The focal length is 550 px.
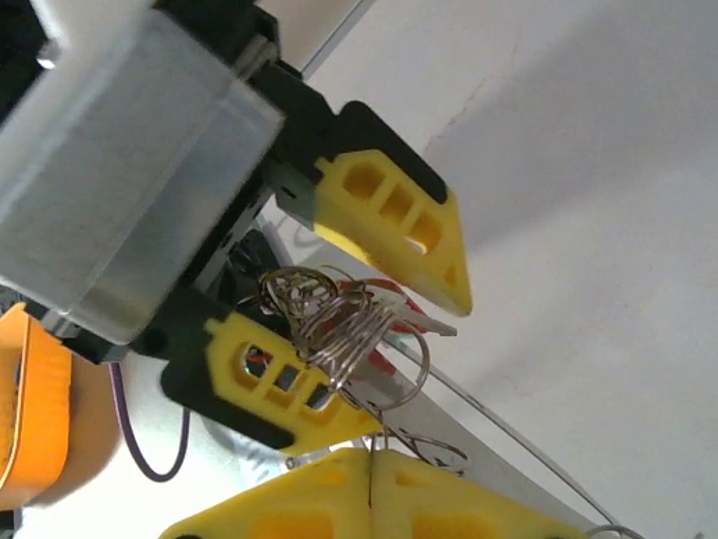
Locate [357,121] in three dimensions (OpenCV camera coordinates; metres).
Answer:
(0.000, -0.040, 0.148)

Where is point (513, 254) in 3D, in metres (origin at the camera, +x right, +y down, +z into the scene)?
(0.105, -0.010, 0.370)

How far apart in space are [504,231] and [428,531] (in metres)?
0.328

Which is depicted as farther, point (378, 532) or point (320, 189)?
point (320, 189)

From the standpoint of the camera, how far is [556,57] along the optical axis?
400 mm

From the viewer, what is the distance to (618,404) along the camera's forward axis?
11.76 inches

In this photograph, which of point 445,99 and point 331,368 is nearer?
point 331,368

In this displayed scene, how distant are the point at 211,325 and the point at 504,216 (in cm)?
28.9

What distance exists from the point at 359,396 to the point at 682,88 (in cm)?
32.0

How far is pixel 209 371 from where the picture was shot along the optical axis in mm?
135

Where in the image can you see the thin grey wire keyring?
(421, 375)

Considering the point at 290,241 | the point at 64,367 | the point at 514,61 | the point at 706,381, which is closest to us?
the point at 706,381

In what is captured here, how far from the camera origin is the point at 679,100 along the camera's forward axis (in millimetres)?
333

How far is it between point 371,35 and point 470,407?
14.99 inches

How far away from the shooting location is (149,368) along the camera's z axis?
1.946ft

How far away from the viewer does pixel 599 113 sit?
36.4 centimetres

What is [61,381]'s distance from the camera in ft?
2.187

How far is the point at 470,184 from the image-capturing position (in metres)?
0.411
